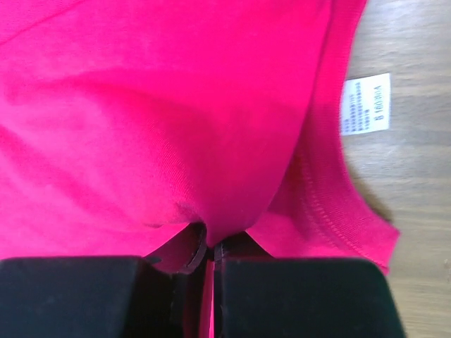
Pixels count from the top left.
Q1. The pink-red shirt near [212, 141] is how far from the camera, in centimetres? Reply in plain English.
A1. The pink-red shirt near [212, 141] has a depth from the camera of 12.6 cm.

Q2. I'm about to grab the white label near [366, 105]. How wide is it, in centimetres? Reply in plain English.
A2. From the image, the width of the white label near [366, 105] is estimated at 2.0 cm.

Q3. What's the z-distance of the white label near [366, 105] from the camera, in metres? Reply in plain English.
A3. In camera coordinates, the white label near [366, 105] has a depth of 0.121 m.

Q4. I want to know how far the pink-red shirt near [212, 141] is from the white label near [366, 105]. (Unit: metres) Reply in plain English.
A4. Straight-line distance, the pink-red shirt near [212, 141] to the white label near [366, 105]: 0.069 m.

